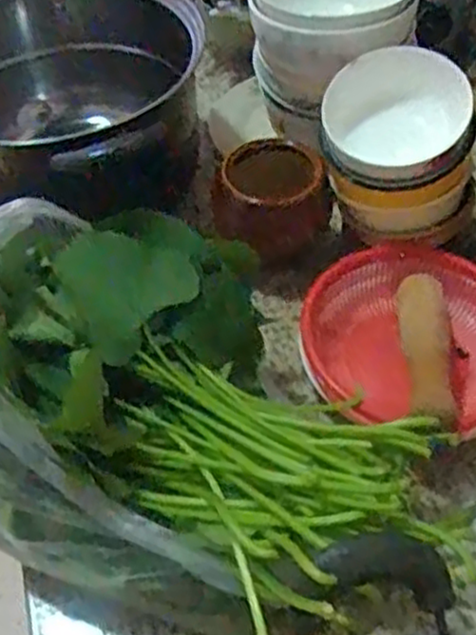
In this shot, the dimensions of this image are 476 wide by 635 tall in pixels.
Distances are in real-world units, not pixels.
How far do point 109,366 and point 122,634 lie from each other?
0.18m

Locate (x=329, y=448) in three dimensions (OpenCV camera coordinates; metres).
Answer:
(0.059, 0.085, 0.498)

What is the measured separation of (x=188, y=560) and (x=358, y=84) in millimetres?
398

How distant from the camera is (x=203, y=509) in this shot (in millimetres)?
481

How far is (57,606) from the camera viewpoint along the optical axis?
0.53 meters

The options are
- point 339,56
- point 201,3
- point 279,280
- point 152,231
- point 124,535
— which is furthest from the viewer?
point 201,3

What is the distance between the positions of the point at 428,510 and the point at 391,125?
0.31 meters

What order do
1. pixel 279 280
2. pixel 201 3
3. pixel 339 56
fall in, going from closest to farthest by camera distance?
pixel 339 56 < pixel 279 280 < pixel 201 3

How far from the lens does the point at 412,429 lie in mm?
509

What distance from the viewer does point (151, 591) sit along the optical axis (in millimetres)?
494

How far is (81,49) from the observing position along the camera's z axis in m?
0.81

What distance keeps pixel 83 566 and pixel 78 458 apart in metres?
0.07

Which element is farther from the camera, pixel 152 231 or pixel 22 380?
pixel 152 231

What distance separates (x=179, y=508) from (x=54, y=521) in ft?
0.27

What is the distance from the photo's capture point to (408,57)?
601 mm

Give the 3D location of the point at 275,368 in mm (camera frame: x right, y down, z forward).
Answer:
(31, 43, 649)

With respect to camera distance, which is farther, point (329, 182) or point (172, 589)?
point (329, 182)

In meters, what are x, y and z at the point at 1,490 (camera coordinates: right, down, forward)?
(-0.151, 0.111, 0.478)

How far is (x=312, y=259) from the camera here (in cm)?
70.5

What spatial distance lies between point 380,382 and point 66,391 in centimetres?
26.5

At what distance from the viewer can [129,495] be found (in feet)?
1.61

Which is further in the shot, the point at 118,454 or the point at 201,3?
the point at 201,3

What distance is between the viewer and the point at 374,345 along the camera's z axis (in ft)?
2.09
